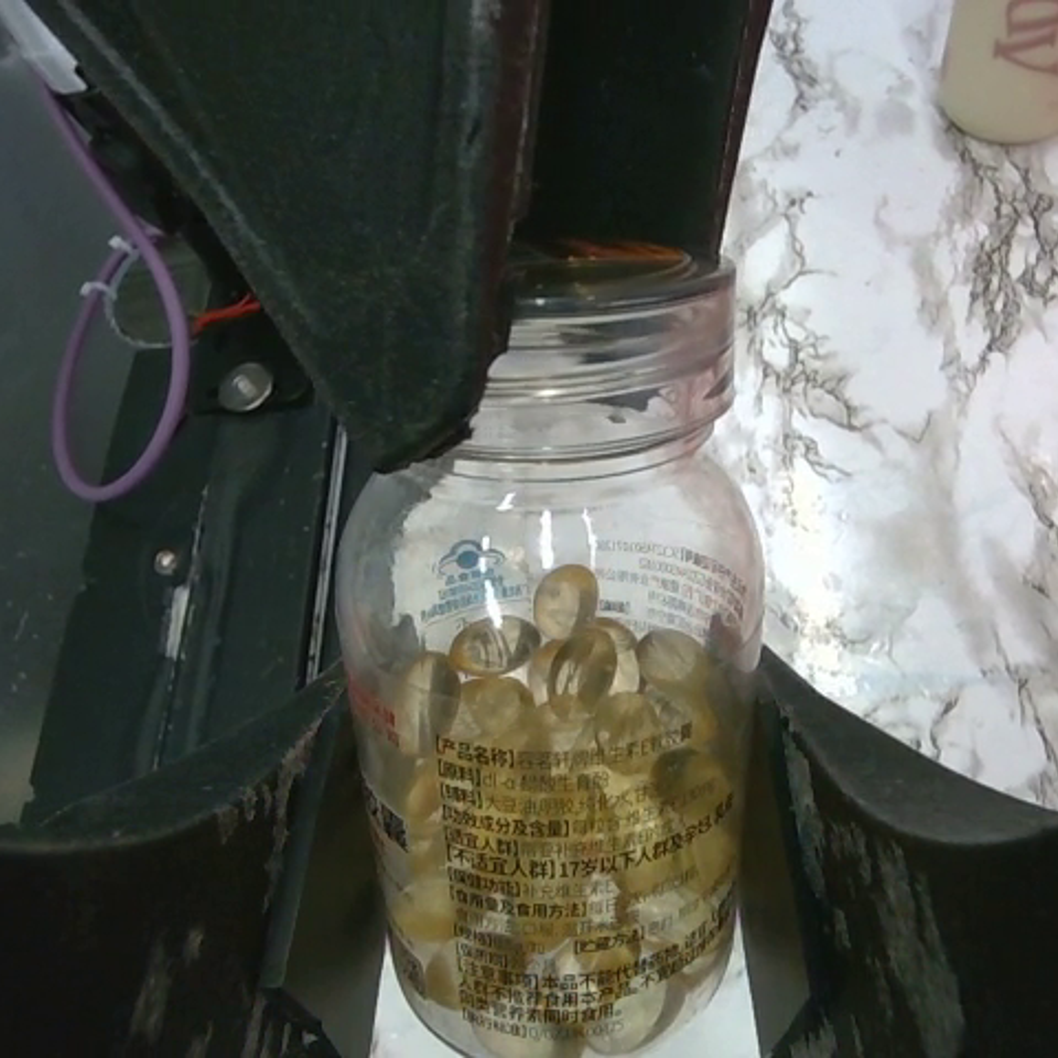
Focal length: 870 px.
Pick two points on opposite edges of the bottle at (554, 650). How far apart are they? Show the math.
Actual size ~ 4.8 cm
Opposite edges: (344, 650), (759, 650)
Apparent size = 759 - 344 = 415 px
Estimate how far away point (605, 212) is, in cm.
10.2
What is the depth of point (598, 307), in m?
0.081
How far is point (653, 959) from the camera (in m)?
0.100
